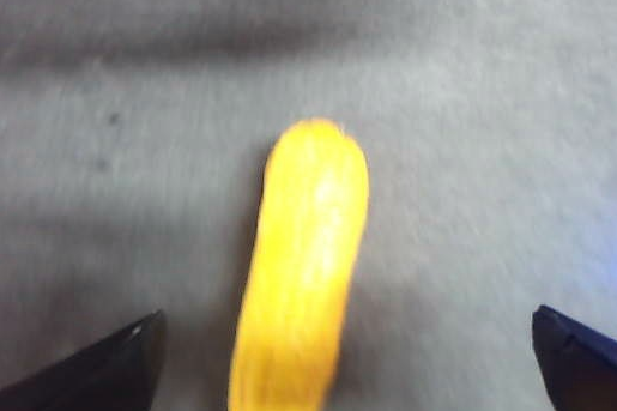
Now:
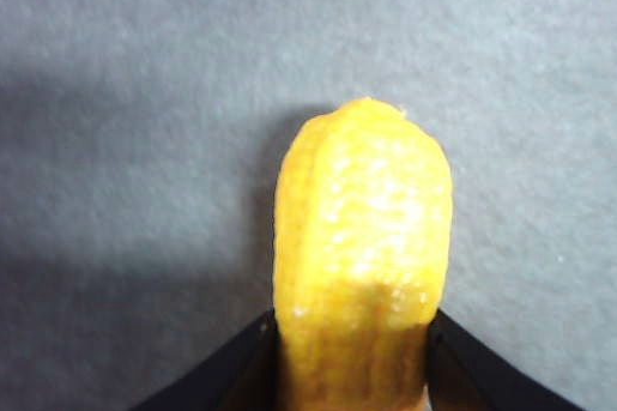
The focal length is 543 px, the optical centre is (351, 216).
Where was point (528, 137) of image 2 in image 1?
[461, 160]
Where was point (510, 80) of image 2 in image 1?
[449, 127]
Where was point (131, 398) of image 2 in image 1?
on the gripper
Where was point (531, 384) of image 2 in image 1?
on the gripper
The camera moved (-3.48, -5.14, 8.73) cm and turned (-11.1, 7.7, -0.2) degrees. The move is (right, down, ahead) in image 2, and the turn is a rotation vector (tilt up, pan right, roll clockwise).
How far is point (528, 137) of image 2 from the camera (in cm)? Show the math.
Same point in image 1: (461, 160)
Lens distortion: small
Corrected for the turn = (461, 160) rotated by (11.1, -7.7, 0.2) degrees = (390, 52)
Disparity in x = 390 - 528 = -138 px
Pixels from centre = 390 - 351 = 39 px
Depth = (focal length * move right - pixels from centre * move ahead) / disparity = (543 * (-3.48) - 39 * 8.73) / (-138) = (-1889.64 - 340.47) / (-138) = -2230.11 / (-138) = 16.2 cm
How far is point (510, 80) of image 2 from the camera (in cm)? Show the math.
Same point in image 1: (449, 127)
Lens distortion: small
Corrected for the turn = (449, 127) rotated by (11.1, -7.7, 0.2) degrees = (378, 16)
Disparity in x = 378 - 510 = -132 px
Pixels from centre = 378 - 351 = 27 px
Depth = (focal length * move right - pixels from centre * move ahead) / disparity = (543 * (-3.48) - 27 * 8.73) / (-132) = (-1889.64 - 235.71) / (-132) = -2125.35 / (-132) = 16.1 cm
